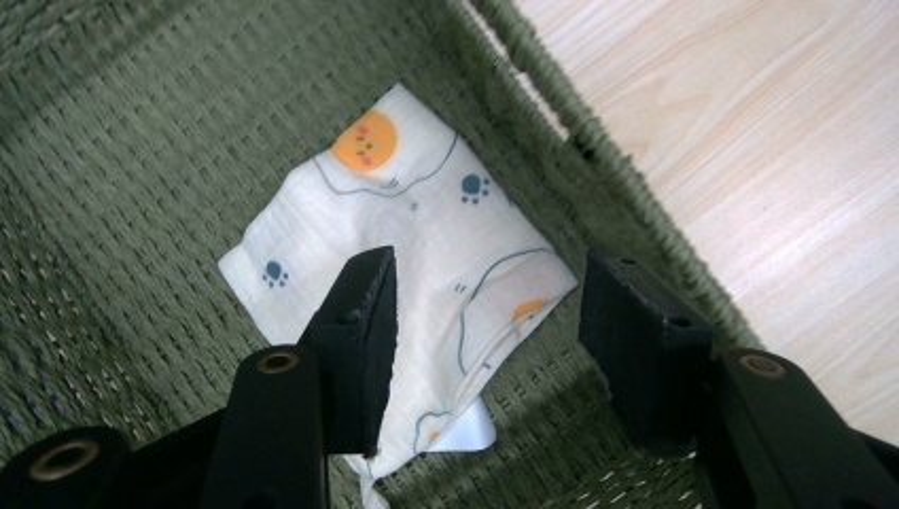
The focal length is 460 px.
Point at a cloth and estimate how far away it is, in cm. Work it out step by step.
Position in the image: (397, 189)
Edge pixels: (295, 168), (481, 392)
Size in the image = sqrt((481 - 295)^2 + (392 - 168)^2) = 291 px
Actual size: about 14.6 cm
Distance from the camera = focal length * actual size / size in the image = 460 * 14.6 / 291 = 23.1 cm
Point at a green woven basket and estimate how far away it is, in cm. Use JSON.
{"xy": [172, 98], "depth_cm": 26.4}
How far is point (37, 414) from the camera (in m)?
0.207
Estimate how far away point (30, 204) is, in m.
0.270
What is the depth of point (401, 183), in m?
0.238
